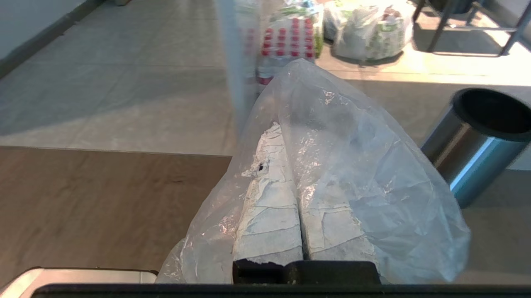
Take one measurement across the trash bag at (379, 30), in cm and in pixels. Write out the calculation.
Physical size ≈ 37.8 cm
Opposite edges: (337, 30), (412, 30)
Apparent size = 412 - 337 = 75 px
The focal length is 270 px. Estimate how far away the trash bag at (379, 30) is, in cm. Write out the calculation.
Distance from the camera = focal length * physical size / apparent size = 270 * 37.8 / 75 = 136.1 cm
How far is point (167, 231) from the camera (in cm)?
80.2
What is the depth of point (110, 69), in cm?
140.9
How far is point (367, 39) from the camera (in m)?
1.334
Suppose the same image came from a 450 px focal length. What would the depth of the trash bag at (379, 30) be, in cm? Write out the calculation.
Distance from the camera = focal length * physical size / apparent size = 450 * 37.8 / 75 = 226.8 cm
